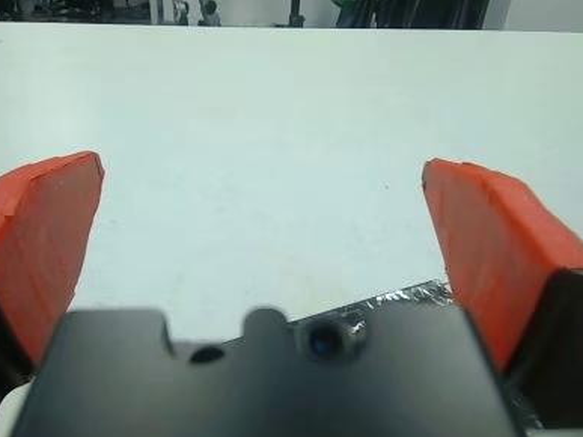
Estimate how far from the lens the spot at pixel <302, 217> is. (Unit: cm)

22.3 cm

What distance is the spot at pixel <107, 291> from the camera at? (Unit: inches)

6.7 in

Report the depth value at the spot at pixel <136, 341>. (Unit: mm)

57 mm

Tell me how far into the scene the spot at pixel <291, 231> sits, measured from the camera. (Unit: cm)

21.1 cm

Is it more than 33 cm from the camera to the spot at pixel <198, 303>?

no

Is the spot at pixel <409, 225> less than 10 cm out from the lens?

no

